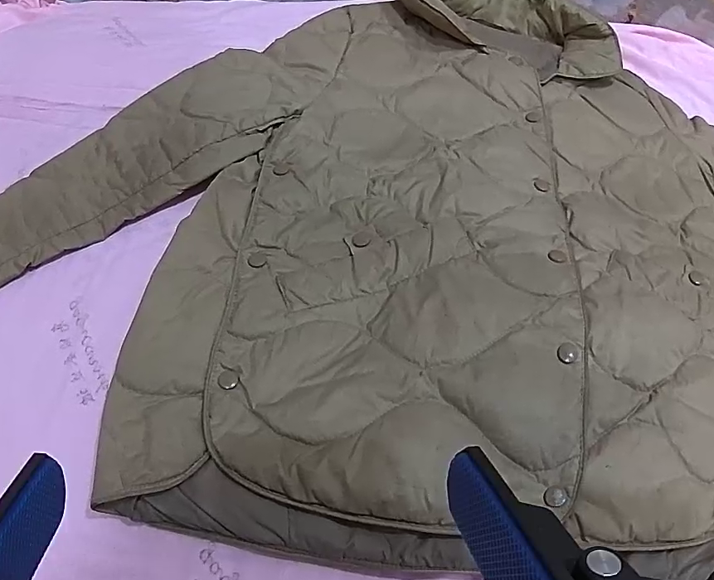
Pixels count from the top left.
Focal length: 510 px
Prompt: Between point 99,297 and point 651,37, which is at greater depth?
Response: point 651,37

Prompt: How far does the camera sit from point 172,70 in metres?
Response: 0.529

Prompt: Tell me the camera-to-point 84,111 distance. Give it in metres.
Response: 0.493

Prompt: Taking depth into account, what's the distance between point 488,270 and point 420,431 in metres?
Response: 0.127

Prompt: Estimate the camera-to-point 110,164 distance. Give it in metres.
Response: 0.440

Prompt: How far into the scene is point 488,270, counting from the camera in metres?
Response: 0.346

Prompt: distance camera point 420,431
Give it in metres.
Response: 0.275

